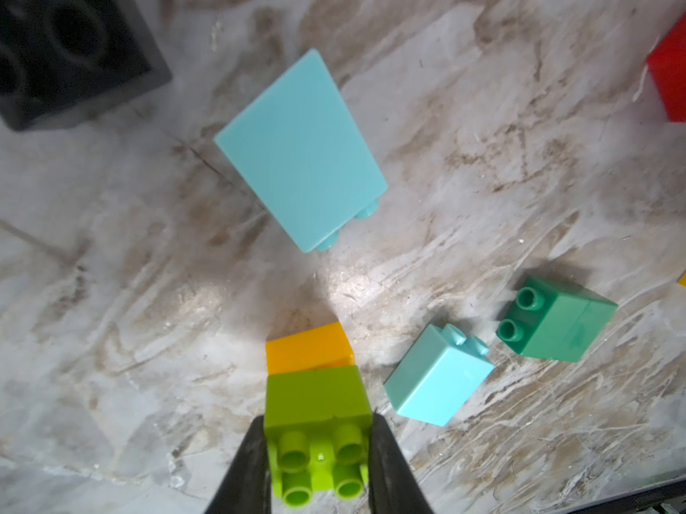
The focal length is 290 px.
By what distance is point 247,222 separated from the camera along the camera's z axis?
9.4 centimetres

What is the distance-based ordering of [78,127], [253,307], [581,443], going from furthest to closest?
[581,443]
[253,307]
[78,127]

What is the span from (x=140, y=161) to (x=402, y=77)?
81mm

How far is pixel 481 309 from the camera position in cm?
14.0

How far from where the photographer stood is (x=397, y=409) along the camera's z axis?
13.1 cm

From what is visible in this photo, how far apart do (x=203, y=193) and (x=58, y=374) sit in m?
0.09

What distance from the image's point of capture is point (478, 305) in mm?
139

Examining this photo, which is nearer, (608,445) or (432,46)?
(432,46)

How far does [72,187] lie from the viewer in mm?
76

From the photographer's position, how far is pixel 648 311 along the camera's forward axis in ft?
0.58

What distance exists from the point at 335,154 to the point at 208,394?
10.5cm

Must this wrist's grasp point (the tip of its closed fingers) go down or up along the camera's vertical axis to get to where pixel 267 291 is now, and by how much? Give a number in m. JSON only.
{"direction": "up", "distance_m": 0.041}

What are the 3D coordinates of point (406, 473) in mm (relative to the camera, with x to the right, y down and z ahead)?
(15, 49, 69)

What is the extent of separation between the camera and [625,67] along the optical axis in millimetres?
110

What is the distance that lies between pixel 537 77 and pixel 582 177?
46 mm

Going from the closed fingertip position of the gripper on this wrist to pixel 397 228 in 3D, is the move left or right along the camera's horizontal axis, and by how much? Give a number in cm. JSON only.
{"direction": "right", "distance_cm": 2.8}

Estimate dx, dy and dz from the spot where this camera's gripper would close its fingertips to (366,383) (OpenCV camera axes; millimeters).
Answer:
(19, 4, 47)

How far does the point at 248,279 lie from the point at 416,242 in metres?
0.07

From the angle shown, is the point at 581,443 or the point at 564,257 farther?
the point at 581,443

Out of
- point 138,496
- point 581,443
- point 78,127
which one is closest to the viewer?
point 78,127

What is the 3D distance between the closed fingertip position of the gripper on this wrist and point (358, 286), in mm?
50

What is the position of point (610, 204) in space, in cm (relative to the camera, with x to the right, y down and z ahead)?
(11.4, -2.1, 13.5)

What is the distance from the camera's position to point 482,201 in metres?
0.12

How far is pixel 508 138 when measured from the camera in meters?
0.11

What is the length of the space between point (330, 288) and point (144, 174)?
0.232 feet

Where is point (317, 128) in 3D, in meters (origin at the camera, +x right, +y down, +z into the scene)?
(-0.007, -0.031, 0.075)
